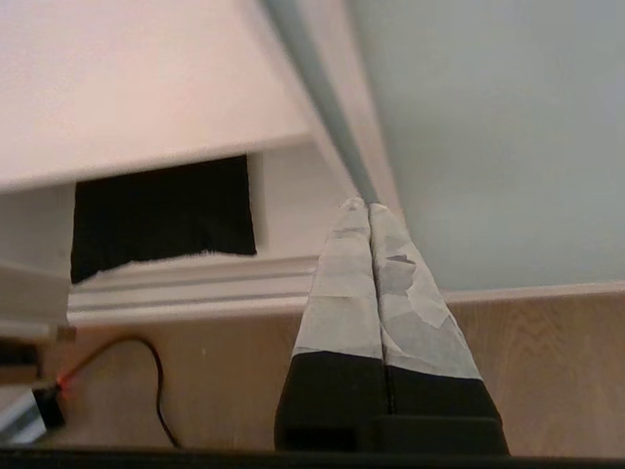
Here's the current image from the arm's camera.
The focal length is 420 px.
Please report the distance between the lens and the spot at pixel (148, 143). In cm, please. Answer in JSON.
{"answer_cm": 44.3}
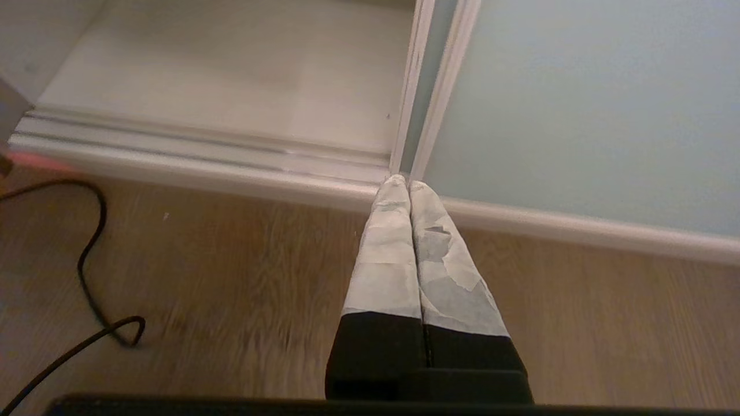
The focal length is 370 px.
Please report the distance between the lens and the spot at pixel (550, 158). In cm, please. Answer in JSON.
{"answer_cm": 56.1}
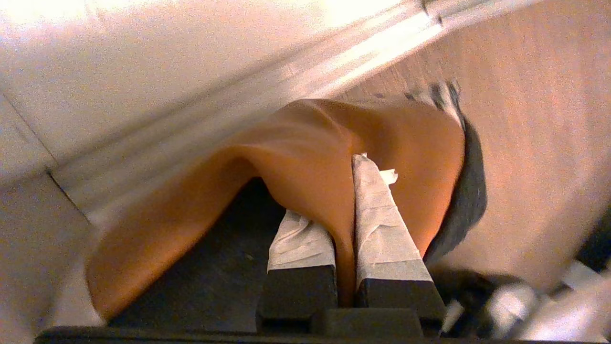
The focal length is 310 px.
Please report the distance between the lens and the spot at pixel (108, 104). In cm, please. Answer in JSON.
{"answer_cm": 44.6}
